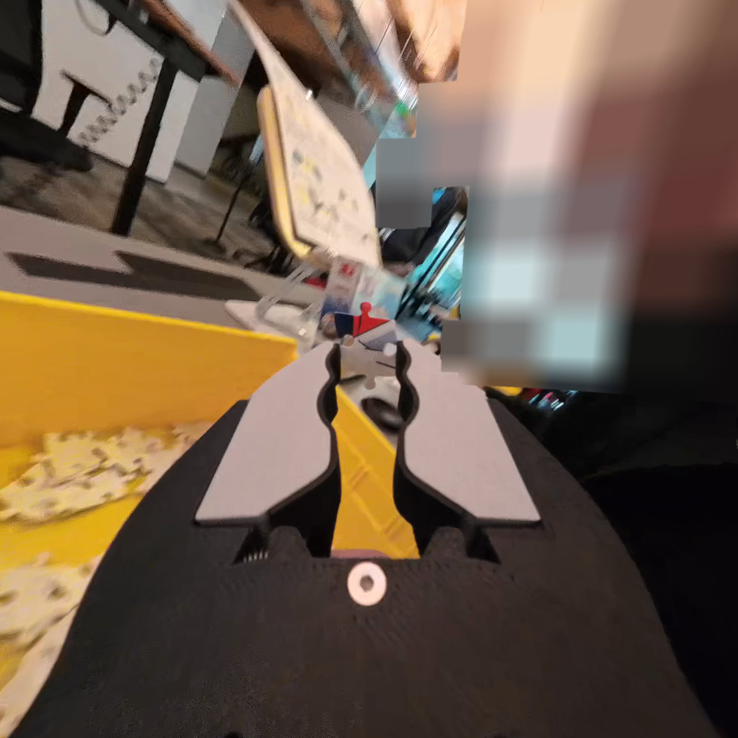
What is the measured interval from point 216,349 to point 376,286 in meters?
0.309

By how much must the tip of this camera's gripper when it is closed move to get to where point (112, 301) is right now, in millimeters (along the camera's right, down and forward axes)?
(-311, -71, 232)

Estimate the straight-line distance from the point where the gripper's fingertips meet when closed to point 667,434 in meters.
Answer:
0.280

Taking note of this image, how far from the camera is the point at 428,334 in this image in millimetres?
4048

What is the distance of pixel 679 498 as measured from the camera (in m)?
0.214

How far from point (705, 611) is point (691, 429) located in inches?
4.99

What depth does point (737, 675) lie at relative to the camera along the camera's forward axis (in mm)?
162

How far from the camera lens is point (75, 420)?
0.697 ft

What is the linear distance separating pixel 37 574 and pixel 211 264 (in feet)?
2.115

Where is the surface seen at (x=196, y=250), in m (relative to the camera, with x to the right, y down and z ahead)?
(-1.553, -1.064, 2.789)

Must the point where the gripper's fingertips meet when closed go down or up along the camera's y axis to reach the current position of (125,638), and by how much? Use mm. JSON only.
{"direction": "down", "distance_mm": 51}

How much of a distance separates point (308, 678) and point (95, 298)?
46.3 centimetres

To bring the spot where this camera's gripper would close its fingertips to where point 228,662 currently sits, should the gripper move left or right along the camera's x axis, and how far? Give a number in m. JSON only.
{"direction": "left", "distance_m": 0.019}

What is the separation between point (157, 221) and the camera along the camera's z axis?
284.2 centimetres

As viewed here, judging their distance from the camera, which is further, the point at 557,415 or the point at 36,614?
the point at 557,415

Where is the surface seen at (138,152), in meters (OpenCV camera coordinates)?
(-1.201, -1.129, 1.617)

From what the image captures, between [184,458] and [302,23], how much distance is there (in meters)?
7.510

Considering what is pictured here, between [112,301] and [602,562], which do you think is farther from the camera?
[112,301]

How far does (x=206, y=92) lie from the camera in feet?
15.781

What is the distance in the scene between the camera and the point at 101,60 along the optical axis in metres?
3.022

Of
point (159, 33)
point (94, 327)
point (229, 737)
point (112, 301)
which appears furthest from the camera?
point (159, 33)

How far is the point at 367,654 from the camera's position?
0.138ft

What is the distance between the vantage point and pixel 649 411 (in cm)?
28.6

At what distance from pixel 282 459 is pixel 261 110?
50.1 centimetres

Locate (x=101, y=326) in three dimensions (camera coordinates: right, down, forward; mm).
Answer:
(-166, -26, 192)

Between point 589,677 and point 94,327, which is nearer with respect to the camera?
point 589,677

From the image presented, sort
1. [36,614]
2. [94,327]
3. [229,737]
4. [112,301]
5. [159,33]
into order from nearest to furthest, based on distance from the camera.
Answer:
1. [229,737]
2. [36,614]
3. [94,327]
4. [112,301]
5. [159,33]
